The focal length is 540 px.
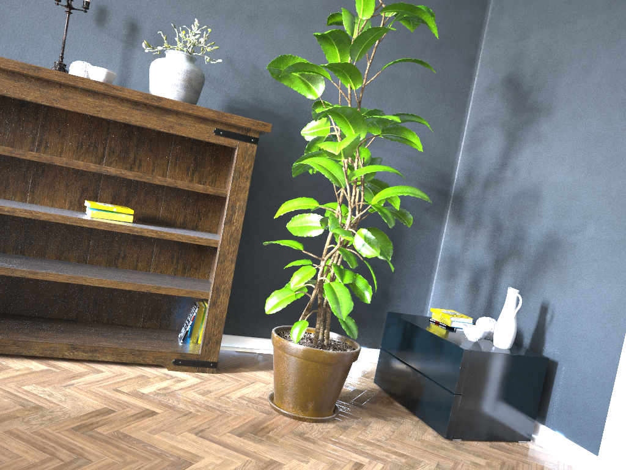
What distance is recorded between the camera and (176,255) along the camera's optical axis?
2757 mm

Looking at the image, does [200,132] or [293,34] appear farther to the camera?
[293,34]

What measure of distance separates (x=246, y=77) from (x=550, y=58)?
1.55m

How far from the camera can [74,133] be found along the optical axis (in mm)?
2527

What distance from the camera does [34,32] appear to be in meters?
2.46

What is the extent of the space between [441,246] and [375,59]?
118cm

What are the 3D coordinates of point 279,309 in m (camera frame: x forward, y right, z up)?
(2.10, -0.13, -0.25)

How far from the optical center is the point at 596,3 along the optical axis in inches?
99.4

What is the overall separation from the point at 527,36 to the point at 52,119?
96.7 inches

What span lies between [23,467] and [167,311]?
135 centimetres

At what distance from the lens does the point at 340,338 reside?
7.89ft

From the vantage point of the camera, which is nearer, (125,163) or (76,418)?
(76,418)

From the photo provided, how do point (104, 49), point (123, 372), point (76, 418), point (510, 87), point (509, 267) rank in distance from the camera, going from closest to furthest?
1. point (76, 418)
2. point (123, 372)
3. point (104, 49)
4. point (509, 267)
5. point (510, 87)

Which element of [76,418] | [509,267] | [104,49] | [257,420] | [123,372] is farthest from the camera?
[509,267]

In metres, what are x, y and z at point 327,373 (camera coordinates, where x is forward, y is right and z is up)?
(2.12, 0.06, -0.50)

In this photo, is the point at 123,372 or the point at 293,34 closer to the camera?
the point at 123,372

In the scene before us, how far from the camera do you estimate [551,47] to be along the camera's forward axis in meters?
2.75

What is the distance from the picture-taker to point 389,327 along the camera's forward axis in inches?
109

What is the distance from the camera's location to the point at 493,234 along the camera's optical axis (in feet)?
9.63

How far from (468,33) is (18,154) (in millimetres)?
2536

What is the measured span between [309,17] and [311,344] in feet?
5.76

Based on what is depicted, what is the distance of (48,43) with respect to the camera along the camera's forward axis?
8.15 feet

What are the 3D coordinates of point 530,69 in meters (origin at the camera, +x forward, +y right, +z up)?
(2.86, 1.15, 0.92)
